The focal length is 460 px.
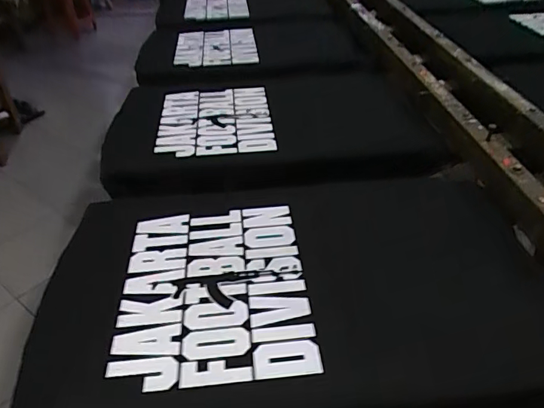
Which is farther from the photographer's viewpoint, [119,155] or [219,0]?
[219,0]

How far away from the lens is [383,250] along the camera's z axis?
824 mm

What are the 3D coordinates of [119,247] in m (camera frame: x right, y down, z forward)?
(-0.228, 0.065, 0.689)

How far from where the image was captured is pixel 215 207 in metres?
0.748

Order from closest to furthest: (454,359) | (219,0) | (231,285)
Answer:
(231,285) → (454,359) → (219,0)

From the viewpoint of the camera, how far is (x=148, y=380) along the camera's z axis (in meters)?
0.501

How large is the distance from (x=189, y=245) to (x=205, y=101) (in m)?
0.524

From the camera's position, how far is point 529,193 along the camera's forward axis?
0.702m

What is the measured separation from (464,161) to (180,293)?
0.627 meters

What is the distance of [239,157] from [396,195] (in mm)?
296

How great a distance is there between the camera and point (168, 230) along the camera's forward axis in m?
0.702

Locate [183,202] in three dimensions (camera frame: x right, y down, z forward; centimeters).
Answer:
(-14.6, -0.2, 75.8)

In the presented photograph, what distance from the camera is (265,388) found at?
0.498 meters

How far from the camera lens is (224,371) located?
1.677 ft

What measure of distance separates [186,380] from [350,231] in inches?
16.02

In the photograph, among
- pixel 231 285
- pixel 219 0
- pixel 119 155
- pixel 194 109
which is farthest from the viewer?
pixel 219 0

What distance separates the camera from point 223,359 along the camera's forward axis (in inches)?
20.51

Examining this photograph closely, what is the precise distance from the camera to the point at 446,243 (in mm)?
811

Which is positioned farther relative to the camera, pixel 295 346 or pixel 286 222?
pixel 286 222

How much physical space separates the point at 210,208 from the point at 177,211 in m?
0.051

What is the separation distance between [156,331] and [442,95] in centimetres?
74.3

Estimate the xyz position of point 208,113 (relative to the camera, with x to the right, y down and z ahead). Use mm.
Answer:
(-138, -197, 1011)
